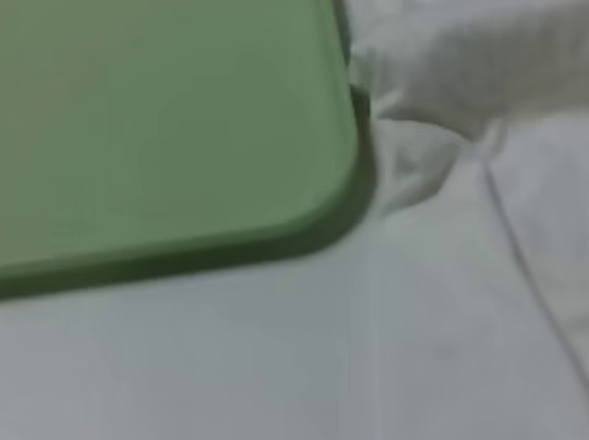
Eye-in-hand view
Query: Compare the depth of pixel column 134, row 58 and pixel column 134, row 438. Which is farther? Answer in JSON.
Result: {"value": "pixel column 134, row 58"}
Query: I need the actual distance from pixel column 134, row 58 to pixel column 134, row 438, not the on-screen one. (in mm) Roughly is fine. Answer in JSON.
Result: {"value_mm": 133}
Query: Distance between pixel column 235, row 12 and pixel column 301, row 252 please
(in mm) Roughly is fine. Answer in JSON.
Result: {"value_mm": 94}
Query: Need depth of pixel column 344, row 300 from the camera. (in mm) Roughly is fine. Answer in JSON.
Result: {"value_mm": 407}
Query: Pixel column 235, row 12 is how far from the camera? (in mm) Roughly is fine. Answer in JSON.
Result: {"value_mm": 457}
